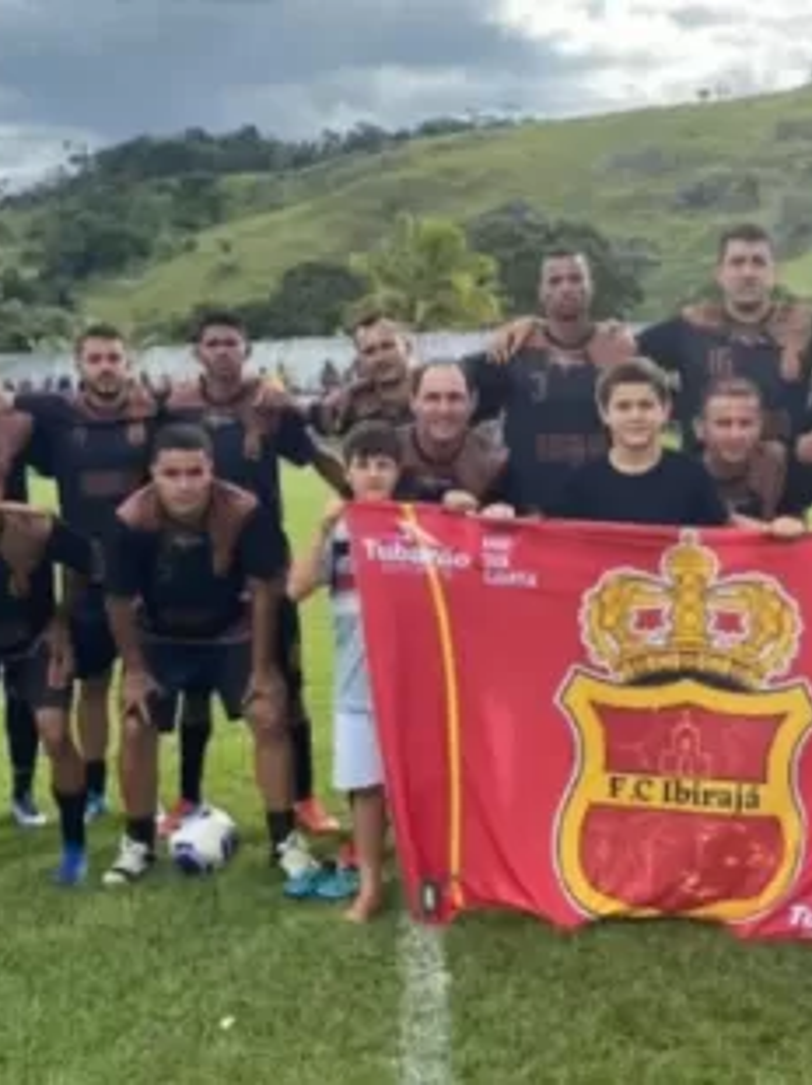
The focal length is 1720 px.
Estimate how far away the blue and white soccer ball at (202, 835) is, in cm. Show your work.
Endpoints: (205, 805), (205, 873)
Real size ≈ 27.8 cm
Size in pixels = 873 − 805 = 68 px
Depth = focal length × real size ÷ size in pixels = 1720 × 27.8 ÷ 68 = 703.2 cm
